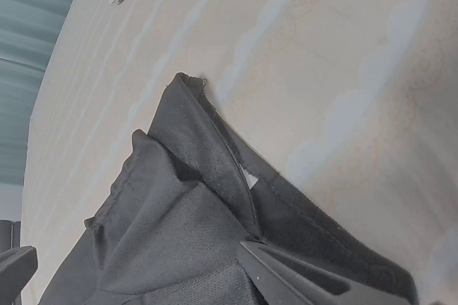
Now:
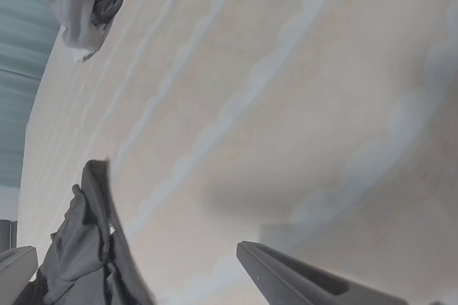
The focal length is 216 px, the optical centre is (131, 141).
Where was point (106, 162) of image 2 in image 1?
[202, 81]
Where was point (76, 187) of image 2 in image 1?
[139, 134]
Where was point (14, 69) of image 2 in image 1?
[18, 57]
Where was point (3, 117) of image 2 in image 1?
[5, 110]
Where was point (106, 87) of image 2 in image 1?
out of view
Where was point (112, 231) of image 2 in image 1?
[250, 183]
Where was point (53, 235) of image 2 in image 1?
[89, 221]
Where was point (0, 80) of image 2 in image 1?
[2, 69]
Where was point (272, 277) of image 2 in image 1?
on the gripper
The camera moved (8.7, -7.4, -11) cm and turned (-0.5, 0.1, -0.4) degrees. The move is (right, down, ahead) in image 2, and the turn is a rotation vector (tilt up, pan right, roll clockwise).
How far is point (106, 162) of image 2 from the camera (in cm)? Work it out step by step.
Same point in image 1: (202, 81)
Lens distortion: small
With the camera's turn undone = (202, 81) rotated by (0.5, -0.1, 0.4) degrees = (202, 79)
Shift in x = 202 - 106 = 96 px
Pixels from centre = 202 - 131 = 71 px
Depth = (focal length * move right - pixels from centre * move ahead) / shift = (216 * 8.7 - 71 * (-11)) / 96 = (1879.2 - (-781)) / 96 = 2660.2 / 96 = 27.7 cm
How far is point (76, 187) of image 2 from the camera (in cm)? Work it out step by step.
Same point in image 1: (139, 134)
Lens distortion: small
With the camera's turn undone = (139, 134) rotated by (0.5, -0.1, 0.4) degrees = (139, 132)
Shift in x = 139 - 76 = 63 px
Pixels from centre = 139 - 131 = 8 px
Depth = (focal length * move right - pixels from centre * move ahead) / shift = (216 * 8.7 - 8 * (-11)) / 63 = (1879.2 - (-88)) / 63 = 1967.2 / 63 = 31.2 cm
